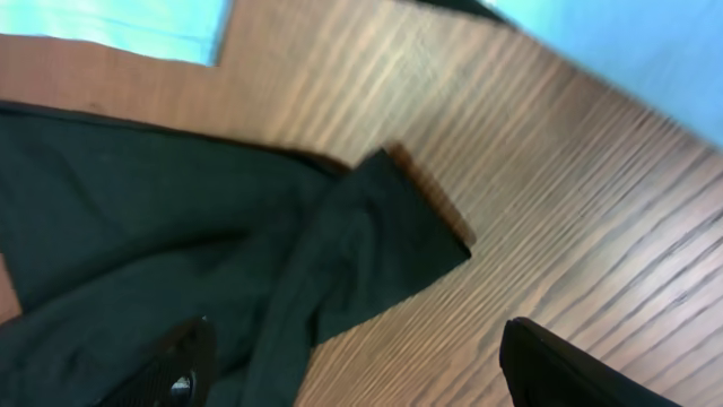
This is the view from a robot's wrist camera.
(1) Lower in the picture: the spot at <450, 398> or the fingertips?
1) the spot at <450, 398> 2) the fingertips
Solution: 1
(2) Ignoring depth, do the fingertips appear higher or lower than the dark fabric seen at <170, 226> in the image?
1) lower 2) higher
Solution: 1
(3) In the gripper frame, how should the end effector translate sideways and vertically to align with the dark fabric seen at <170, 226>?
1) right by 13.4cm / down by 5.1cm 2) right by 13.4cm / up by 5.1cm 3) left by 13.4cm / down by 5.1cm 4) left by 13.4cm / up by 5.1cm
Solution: 3
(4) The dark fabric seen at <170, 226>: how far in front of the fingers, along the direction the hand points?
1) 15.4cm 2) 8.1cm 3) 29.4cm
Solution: 1
